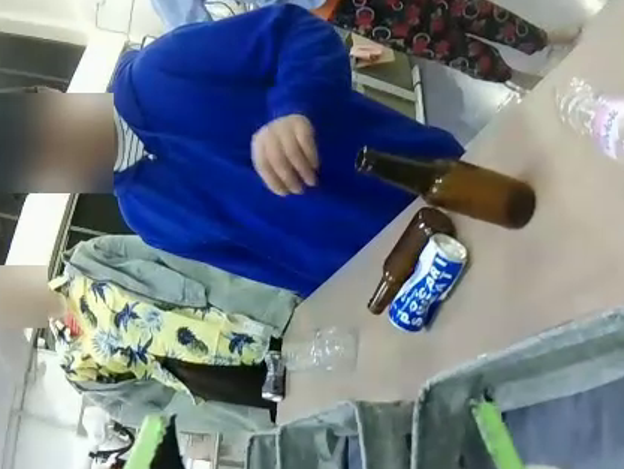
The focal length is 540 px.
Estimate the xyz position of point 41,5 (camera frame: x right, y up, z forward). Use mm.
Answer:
(-2350, 2033, 4027)

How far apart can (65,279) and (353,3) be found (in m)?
1.104

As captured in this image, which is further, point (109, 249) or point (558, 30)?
point (558, 30)

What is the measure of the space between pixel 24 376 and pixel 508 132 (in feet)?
20.648

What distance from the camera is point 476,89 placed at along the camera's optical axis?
6.543ft

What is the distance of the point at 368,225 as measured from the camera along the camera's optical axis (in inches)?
37.83

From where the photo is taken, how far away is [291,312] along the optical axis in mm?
1306

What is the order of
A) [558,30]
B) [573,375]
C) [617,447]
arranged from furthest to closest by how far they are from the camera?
[558,30] > [573,375] > [617,447]

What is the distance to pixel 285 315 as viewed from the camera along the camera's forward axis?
1307mm

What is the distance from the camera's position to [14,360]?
16.794 ft

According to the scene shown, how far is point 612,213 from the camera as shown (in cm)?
42.0

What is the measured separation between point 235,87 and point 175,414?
1.025 m

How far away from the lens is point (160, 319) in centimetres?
132.8

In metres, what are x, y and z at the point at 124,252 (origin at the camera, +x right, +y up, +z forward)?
(-0.505, -0.045, 1.400)

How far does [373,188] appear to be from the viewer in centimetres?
93.9

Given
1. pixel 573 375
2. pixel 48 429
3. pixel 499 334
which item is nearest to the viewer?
pixel 573 375

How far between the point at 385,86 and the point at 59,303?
64.47 inches

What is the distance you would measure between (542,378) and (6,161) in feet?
2.749

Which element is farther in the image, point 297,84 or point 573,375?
point 297,84

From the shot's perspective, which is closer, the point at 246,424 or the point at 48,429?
the point at 246,424

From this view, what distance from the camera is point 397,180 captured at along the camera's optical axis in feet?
1.667

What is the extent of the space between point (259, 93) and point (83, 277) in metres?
0.779

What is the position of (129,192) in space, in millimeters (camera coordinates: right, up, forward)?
(-332, 79, 946)
